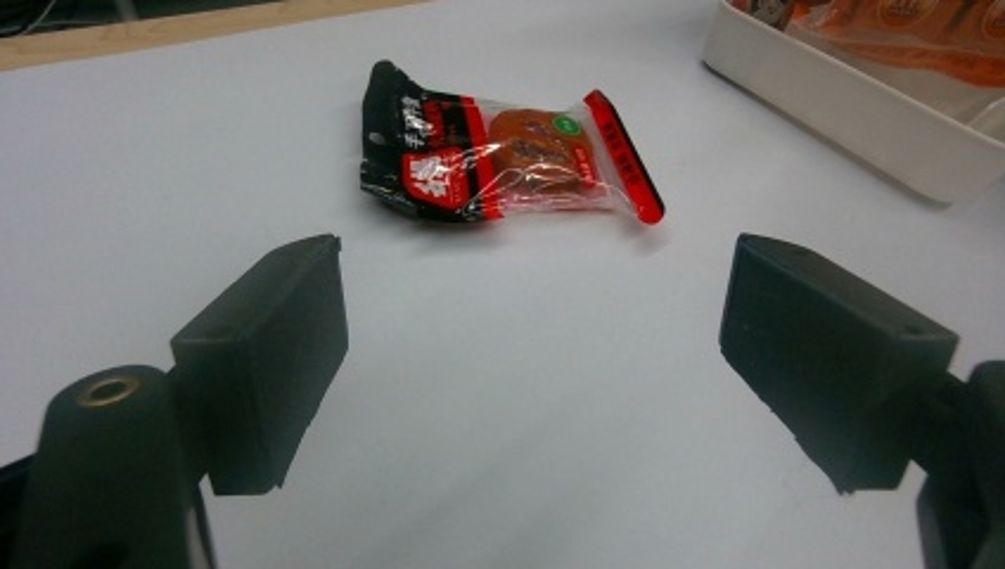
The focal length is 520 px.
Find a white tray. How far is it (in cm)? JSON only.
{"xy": [944, 160], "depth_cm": 31.7}
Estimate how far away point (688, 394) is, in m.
0.22
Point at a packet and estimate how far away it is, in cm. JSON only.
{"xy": [472, 160], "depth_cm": 26.8}
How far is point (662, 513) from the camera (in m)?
0.18
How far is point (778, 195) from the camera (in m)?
0.32
